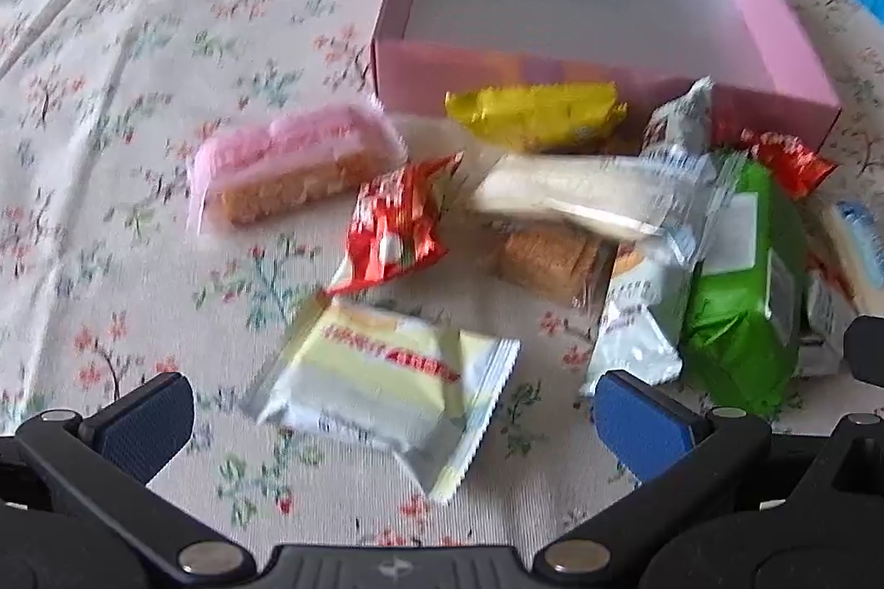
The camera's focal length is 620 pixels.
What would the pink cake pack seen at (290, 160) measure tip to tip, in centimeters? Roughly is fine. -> It measures roughly 10 centimeters.
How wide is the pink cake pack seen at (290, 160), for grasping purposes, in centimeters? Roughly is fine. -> Something like 4 centimeters.
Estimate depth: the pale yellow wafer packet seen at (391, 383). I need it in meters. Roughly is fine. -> I'd estimate 0.20 meters.
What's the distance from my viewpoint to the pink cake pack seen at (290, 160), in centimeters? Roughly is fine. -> It's 26 centimeters away.
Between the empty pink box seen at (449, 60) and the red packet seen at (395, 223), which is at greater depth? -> I think the empty pink box.
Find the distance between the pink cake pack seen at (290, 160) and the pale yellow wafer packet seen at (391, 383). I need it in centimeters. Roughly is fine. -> The distance is about 11 centimeters.
